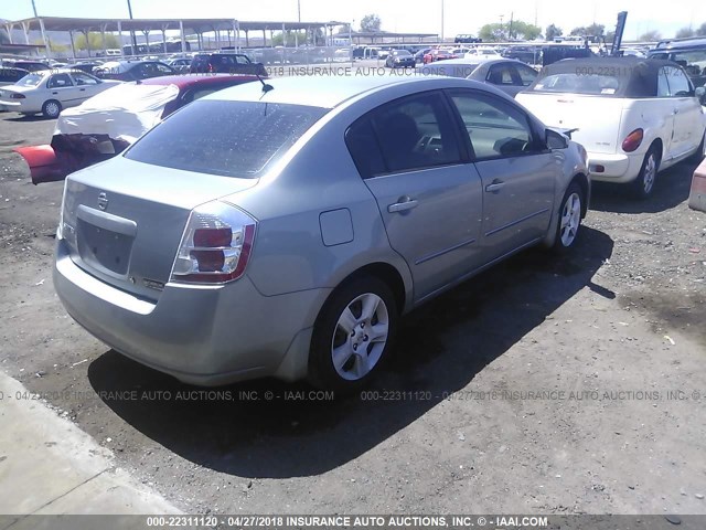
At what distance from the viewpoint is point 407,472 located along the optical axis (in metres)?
2.92

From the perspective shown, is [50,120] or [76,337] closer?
[76,337]

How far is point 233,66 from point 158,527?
23.8 m

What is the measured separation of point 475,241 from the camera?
4.23m

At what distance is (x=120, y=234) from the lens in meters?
3.08

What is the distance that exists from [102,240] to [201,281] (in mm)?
798

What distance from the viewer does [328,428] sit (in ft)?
10.7

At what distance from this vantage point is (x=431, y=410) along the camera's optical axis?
3396 millimetres

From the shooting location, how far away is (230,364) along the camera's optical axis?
291 centimetres

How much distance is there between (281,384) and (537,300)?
2.25m

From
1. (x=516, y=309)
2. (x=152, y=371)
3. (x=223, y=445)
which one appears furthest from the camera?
(x=516, y=309)

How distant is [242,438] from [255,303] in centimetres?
83

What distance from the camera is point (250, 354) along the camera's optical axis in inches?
116

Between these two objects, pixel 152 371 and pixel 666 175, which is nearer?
pixel 152 371

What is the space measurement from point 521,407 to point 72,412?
255cm

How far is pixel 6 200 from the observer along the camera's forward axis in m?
8.41

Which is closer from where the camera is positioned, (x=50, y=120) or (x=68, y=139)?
(x=68, y=139)

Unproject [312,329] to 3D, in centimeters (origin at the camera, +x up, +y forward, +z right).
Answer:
(-34, 312, -21)

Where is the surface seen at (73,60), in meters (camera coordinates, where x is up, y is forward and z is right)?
(15.17, 44.50, -20.73)

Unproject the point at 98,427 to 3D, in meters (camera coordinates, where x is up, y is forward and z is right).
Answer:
(-0.89, 3.28, -1.39)

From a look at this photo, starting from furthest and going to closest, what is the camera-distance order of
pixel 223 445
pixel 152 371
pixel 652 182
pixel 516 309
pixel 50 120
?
pixel 50 120, pixel 652 182, pixel 516 309, pixel 152 371, pixel 223 445

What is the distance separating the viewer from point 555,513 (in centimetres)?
265

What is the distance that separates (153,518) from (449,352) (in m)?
2.11
